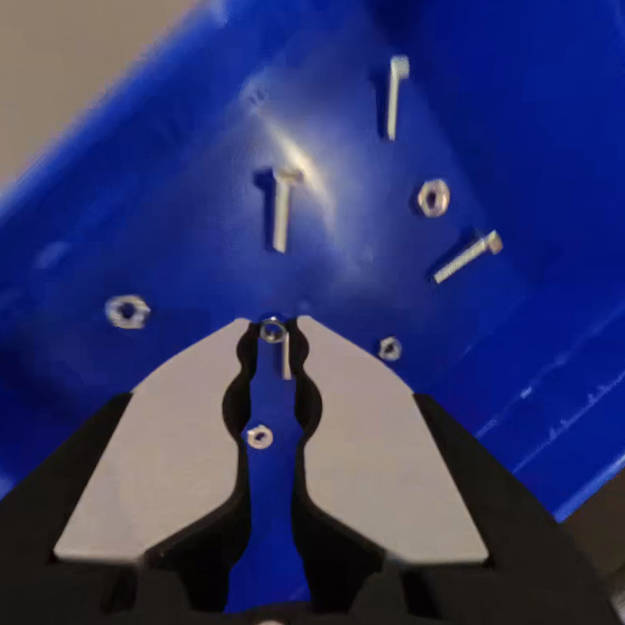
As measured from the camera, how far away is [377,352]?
0.249 meters

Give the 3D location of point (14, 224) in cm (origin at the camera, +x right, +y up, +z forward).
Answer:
(-7.5, 2.1, 10.3)

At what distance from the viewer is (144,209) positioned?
19.3cm

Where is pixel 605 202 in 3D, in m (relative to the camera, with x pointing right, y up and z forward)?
(0.137, 0.050, 0.222)

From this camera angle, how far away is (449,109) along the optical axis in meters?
0.232

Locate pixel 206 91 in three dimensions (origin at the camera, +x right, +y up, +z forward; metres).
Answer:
(-0.037, 0.072, 0.148)

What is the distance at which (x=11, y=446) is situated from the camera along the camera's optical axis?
16.6 centimetres

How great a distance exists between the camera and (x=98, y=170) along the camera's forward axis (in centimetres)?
11.8

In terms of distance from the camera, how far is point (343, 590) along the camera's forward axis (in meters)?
0.069

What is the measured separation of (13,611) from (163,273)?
0.548 ft

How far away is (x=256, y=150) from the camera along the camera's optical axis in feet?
0.670

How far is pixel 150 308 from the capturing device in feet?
0.668

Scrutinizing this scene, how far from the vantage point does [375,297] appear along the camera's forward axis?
0.792 ft
